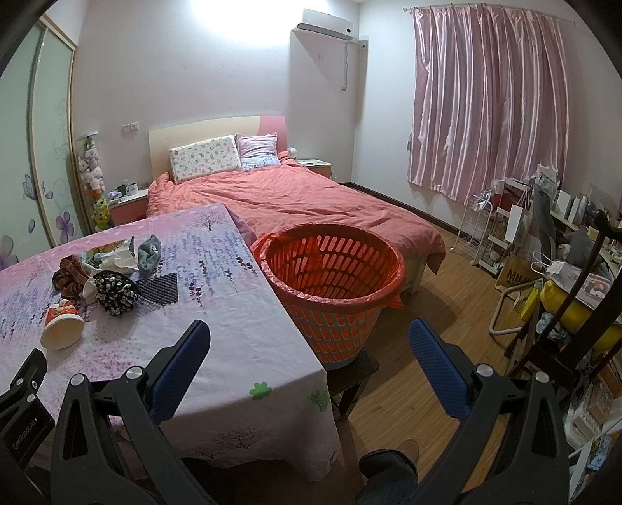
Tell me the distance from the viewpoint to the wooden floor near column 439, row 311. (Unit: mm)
roughly 1305 millimeters

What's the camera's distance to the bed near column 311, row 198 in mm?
roughly 1543 millimeters

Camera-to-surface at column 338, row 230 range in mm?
roughly 574 millimeters

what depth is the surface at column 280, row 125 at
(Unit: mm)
roughly 2438 millimeters

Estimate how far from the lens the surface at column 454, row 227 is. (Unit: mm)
roughly 2322 millimeters

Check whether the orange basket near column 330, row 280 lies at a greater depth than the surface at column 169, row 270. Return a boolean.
true

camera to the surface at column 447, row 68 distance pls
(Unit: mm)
roughly 1621 millimeters

